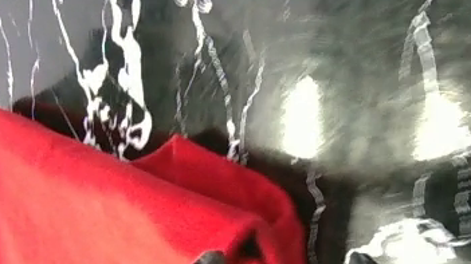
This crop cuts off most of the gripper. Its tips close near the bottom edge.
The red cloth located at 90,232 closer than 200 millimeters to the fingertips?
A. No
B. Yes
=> B. Yes
